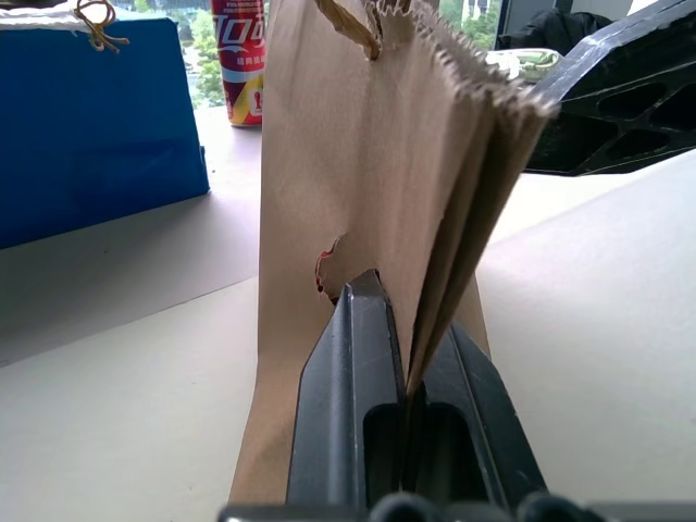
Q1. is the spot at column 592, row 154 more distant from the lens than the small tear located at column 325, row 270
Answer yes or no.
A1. No

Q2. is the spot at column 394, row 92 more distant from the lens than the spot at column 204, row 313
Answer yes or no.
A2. No

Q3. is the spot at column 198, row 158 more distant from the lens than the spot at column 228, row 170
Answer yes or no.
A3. No

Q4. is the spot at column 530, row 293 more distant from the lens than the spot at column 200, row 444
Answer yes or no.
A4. Yes

